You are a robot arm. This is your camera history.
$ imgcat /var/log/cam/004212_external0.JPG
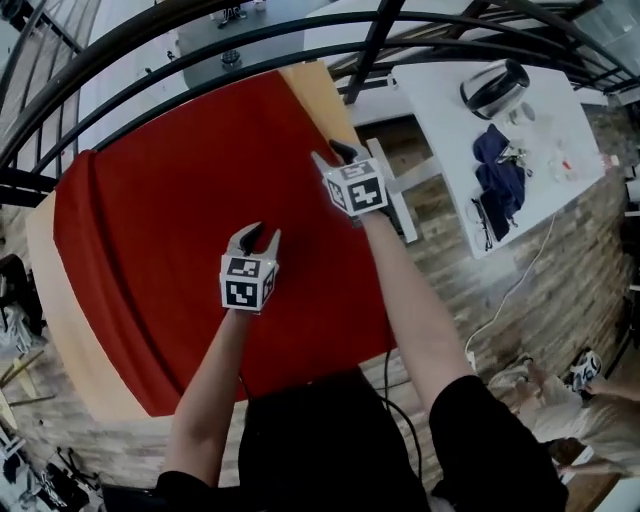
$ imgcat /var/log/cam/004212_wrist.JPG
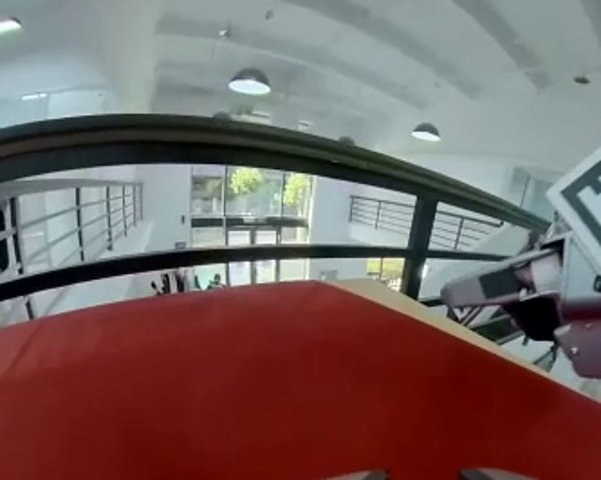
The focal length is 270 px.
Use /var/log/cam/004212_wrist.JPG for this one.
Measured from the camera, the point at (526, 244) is 3.70 m away.
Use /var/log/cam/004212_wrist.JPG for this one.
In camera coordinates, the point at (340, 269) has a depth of 9.30 m.
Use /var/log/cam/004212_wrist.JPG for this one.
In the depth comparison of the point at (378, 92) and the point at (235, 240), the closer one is the point at (378, 92).
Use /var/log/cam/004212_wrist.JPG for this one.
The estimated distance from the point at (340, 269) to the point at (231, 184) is 4.14 m.
